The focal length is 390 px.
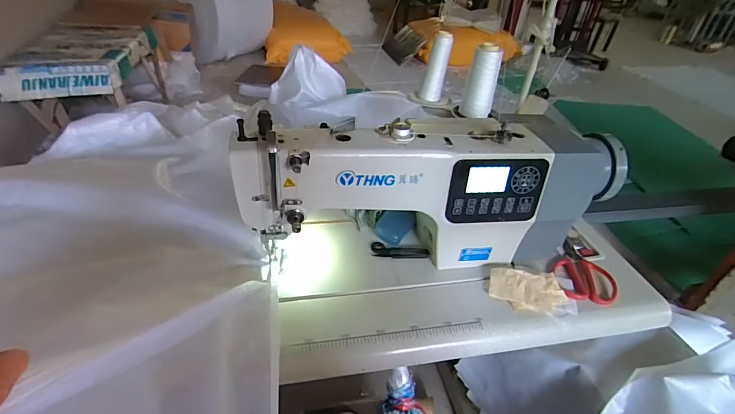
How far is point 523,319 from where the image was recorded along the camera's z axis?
61.2cm

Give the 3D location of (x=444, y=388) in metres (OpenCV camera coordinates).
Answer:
(0.256, 0.600, 1.293)

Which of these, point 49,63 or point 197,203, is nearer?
point 197,203

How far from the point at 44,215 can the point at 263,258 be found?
389mm

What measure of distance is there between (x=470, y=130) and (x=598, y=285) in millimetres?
359

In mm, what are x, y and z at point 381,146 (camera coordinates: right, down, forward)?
(20, -85, 550)

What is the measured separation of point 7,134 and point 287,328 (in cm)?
227.0

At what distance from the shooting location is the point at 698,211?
1.985 m

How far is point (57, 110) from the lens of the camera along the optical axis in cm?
207.6

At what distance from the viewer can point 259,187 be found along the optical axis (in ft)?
1.738

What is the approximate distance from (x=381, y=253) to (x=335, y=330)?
186 mm

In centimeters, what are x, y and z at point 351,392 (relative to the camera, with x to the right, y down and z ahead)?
(-4.6, 52.7, 111.2)

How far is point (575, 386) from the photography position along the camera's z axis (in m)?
0.809

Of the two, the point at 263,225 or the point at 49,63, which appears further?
the point at 49,63

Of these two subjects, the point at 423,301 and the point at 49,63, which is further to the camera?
the point at 49,63

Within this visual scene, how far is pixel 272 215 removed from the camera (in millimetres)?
568

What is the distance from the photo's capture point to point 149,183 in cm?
77.8

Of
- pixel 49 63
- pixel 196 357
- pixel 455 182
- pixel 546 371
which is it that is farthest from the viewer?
pixel 49 63

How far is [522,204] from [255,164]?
1.336 ft

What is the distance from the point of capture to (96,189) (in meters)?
0.744

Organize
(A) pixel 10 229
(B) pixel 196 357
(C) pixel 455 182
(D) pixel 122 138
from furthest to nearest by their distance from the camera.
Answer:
1. (D) pixel 122 138
2. (A) pixel 10 229
3. (C) pixel 455 182
4. (B) pixel 196 357

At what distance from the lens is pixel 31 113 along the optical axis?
1.995m

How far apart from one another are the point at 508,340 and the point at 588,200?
26.9 centimetres
